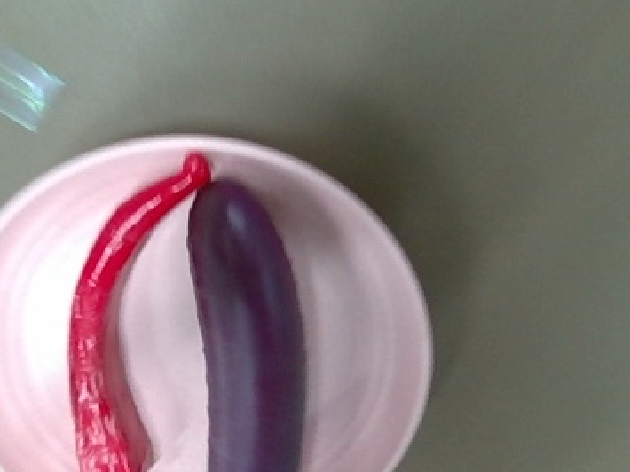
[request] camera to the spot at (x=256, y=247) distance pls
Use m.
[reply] 0.241 m
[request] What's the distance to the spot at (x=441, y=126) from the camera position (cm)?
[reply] 28.6 cm
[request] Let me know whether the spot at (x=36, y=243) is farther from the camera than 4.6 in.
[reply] Yes
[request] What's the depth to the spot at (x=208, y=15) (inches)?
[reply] 10.3 in
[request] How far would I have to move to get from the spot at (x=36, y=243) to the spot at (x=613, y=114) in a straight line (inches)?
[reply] 9.4 in
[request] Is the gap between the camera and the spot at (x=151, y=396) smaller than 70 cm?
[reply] Yes
